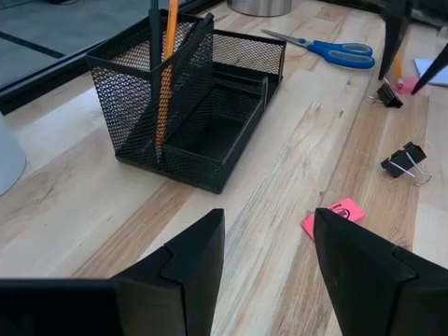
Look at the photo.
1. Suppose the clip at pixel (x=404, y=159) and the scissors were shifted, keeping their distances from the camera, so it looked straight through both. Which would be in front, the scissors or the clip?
the clip
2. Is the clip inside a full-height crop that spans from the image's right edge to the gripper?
yes
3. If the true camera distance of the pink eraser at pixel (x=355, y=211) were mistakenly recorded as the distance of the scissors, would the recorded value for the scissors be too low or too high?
too low
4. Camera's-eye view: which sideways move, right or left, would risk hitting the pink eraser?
right
